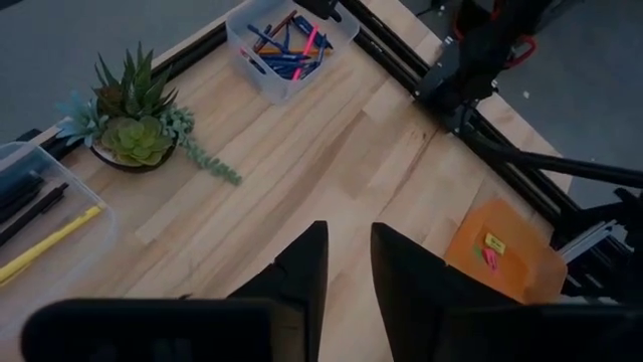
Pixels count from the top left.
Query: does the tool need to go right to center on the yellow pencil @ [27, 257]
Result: no
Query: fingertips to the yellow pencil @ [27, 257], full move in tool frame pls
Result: left by 34.3 centimetres; down by 14.6 centimetres; forward by 21.4 centimetres
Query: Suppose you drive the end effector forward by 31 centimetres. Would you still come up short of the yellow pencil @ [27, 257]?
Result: no
